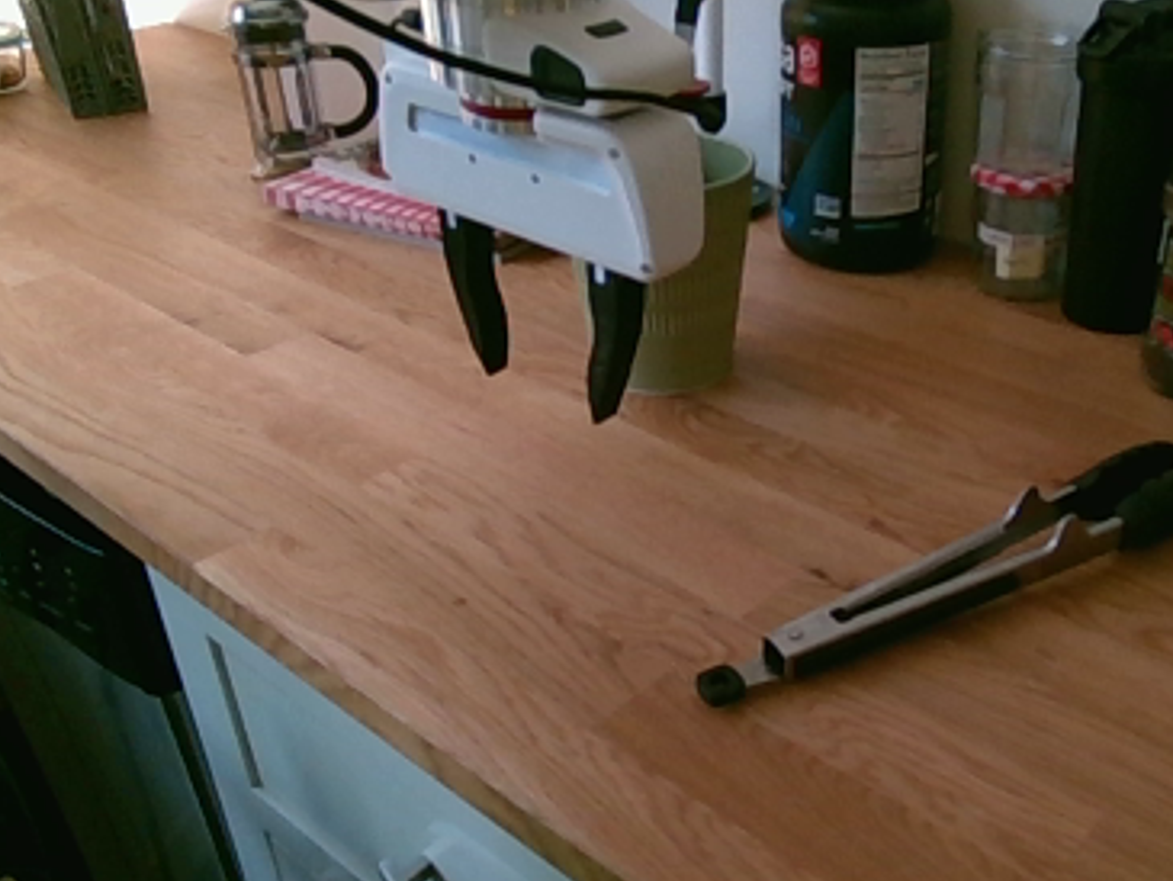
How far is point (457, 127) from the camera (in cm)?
63.6
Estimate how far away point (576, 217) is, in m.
0.606
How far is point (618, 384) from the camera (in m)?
0.670
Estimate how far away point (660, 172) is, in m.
0.571
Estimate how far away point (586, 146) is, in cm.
58.6
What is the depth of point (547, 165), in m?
0.605
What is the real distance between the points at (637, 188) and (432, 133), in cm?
14.6
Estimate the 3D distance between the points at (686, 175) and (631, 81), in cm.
5.1
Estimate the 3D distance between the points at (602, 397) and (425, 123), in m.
0.166
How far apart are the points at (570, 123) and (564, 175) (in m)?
0.035
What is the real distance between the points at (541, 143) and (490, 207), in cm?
5.5
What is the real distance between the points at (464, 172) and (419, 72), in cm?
5.3
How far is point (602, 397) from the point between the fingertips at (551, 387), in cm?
5.3
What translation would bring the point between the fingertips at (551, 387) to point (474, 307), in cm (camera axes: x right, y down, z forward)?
-4.1, -4.4, -0.7
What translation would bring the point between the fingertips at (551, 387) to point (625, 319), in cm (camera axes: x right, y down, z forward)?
4.8, -3.1, -5.7
